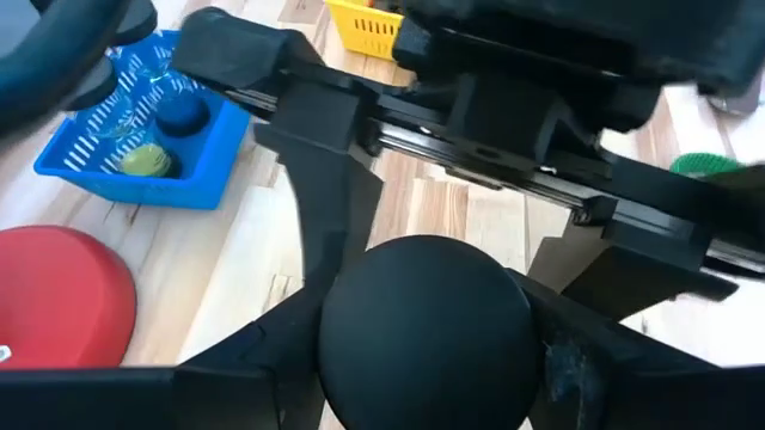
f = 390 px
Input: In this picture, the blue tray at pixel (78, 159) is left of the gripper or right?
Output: left
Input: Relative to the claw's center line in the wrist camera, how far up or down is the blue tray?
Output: 0.2 centimeters up
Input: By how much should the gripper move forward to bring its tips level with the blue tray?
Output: 17.3 centimeters
